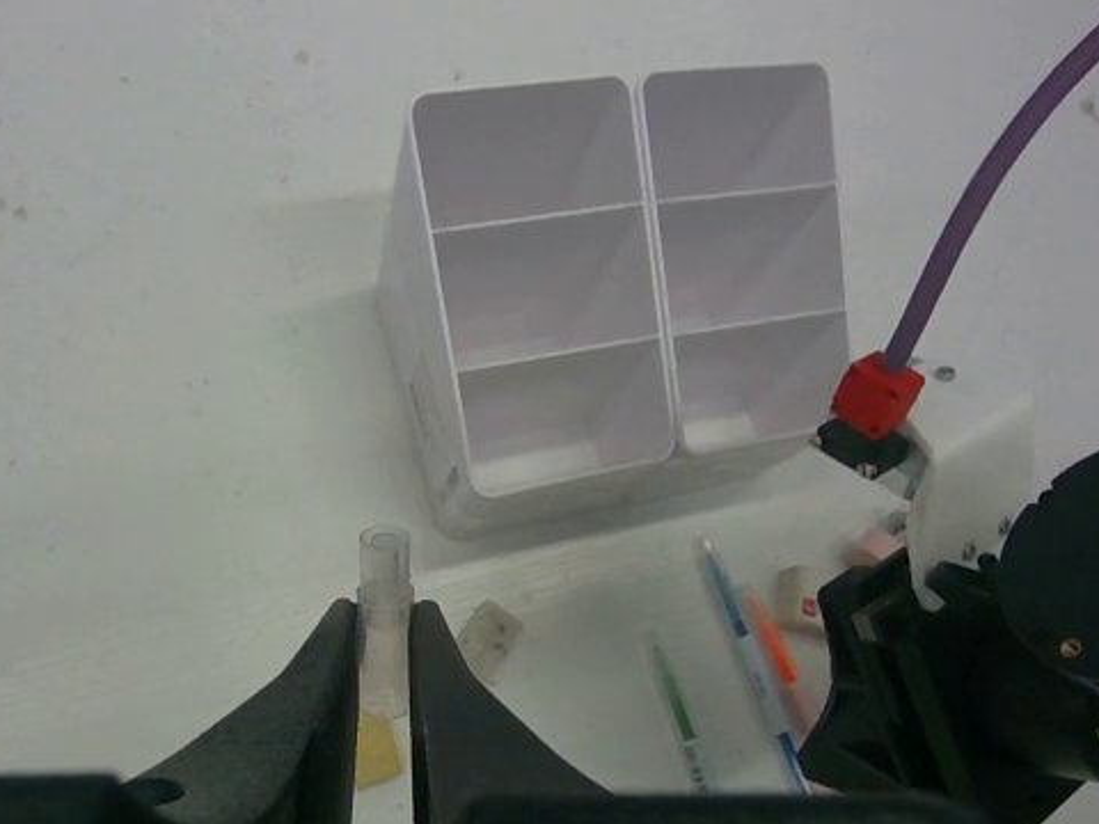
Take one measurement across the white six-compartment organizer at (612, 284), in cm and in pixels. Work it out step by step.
True size ≈ 18.2 cm
Edge pixels: (593, 78), (628, 500)
Size in pixels = √((628 - 593)² + (500 - 78)²) = 423 px
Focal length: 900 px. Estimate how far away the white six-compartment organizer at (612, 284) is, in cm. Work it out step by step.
Depth = focal length × true size / size in pixels = 900 × 18.2 / 423 = 38.7 cm
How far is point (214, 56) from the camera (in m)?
0.49
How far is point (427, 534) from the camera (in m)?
0.43
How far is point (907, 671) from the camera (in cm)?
27.9
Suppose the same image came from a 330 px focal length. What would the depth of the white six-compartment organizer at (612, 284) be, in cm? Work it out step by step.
Depth = focal length × true size / size in pixels = 330 × 18.2 / 423 = 14.2 cm
